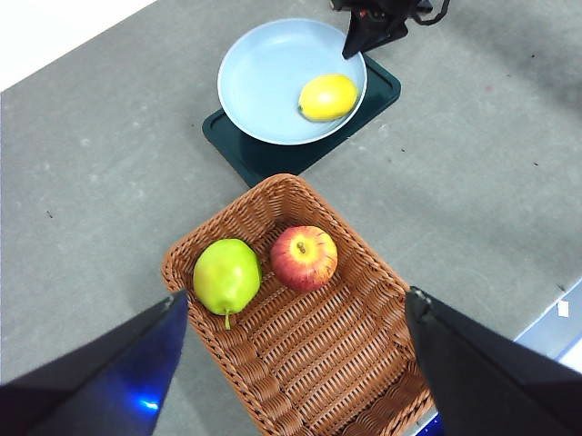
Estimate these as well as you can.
Input: What distance separates the spot at pixel (113, 144) from the camera in cm?
Output: 63.3 cm.
Input: dist the green fruit located at (225, 275) to the spot at pixel (144, 408) in cm?
Output: 33.6 cm.
Input: Measure the spot at pixel (566, 323) to the spot at pixel (33, 155), straight line. (in cm)
Output: 76.0 cm.
Input: Point to an apple.
Output: (305, 257)
Input: Could you tell me how far apart the basket located at (364, 301) and the spot at pixel (191, 298) really are in cm?
Output: 19.4 cm.
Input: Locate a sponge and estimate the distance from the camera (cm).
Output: No sponge visible.
